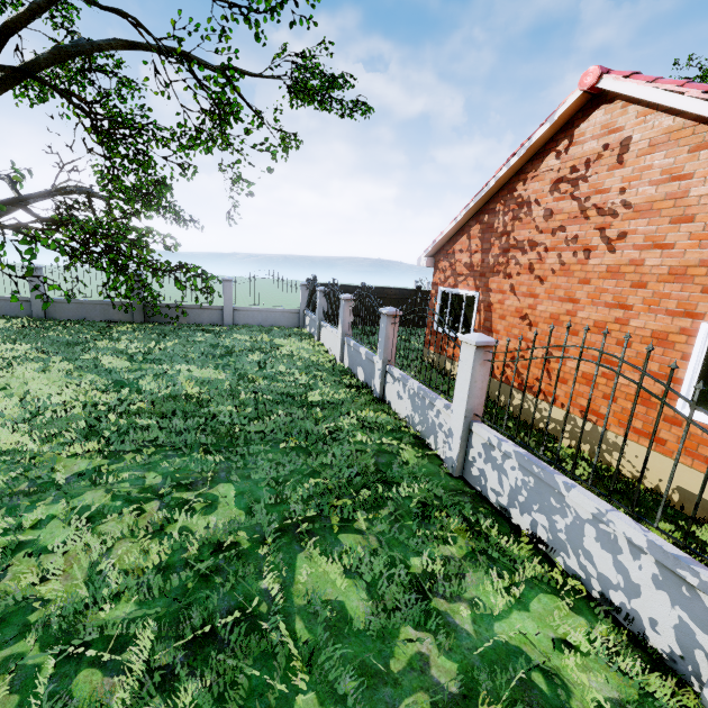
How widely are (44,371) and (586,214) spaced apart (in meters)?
13.2

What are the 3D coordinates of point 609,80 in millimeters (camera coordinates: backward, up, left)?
(-6166, 4670, -4363)

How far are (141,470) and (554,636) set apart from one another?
5.64 meters

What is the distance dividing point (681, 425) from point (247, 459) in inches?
268

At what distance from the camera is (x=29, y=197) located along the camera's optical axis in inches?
518

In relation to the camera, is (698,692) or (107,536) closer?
(698,692)

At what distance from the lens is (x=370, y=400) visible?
8.74m

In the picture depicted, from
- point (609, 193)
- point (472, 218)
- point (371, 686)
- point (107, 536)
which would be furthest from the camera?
point (472, 218)

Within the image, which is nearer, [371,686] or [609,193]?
[371,686]

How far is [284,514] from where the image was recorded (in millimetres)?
4780

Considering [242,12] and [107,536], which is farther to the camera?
[242,12]

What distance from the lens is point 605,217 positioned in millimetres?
6551

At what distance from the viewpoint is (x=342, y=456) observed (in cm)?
635

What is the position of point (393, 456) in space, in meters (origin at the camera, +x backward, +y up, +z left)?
(-6.49, -1.86, -0.71)

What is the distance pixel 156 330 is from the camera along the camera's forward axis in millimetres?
14587

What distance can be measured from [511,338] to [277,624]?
7.57m

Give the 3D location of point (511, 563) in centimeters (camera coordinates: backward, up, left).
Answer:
(-423, -247, -185)

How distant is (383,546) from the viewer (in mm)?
4261

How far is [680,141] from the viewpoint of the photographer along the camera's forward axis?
5468 mm

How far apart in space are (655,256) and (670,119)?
208 cm

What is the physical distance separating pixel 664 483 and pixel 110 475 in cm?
851

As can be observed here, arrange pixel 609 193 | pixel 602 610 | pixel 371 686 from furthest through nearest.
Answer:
1. pixel 609 193
2. pixel 602 610
3. pixel 371 686

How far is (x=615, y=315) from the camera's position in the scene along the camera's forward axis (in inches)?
252
